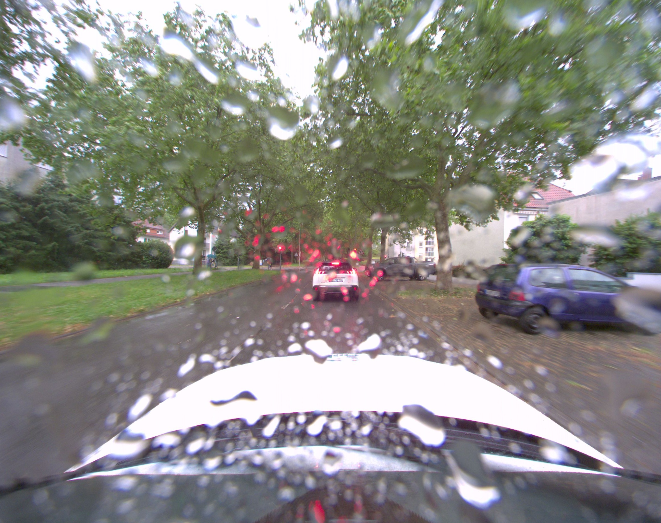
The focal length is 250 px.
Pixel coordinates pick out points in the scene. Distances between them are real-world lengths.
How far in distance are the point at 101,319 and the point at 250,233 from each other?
194 ft

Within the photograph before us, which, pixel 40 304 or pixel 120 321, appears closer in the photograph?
pixel 120 321

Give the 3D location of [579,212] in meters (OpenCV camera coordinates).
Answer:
(18.25, -3.51, 17.78)

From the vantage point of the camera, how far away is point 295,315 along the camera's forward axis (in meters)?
8.85

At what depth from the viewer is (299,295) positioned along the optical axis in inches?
424

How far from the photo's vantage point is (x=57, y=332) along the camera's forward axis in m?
5.14

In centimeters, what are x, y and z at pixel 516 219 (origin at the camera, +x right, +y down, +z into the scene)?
(1886, -417, 2462)

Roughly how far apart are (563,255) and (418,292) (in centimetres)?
1116

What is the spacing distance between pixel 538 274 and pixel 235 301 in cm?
905

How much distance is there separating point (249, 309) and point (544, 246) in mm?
17569

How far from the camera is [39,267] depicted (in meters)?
21.2

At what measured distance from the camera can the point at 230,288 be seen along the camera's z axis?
13462mm

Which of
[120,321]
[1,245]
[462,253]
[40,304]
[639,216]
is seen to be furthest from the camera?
[462,253]

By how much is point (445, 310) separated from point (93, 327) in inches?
345

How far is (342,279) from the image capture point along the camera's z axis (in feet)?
29.5

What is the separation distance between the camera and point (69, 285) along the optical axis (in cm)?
1231

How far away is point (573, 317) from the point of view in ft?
16.4

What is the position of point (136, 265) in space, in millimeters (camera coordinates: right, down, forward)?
(-24298, 423, 31566)

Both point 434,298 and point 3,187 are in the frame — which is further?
point 3,187

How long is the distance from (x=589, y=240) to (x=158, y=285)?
79.2ft

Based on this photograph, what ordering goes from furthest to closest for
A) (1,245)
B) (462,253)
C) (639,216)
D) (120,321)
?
(462,253) > (1,245) > (639,216) > (120,321)

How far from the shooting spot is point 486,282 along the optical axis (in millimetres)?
6037

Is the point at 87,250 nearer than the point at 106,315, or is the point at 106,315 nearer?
the point at 106,315
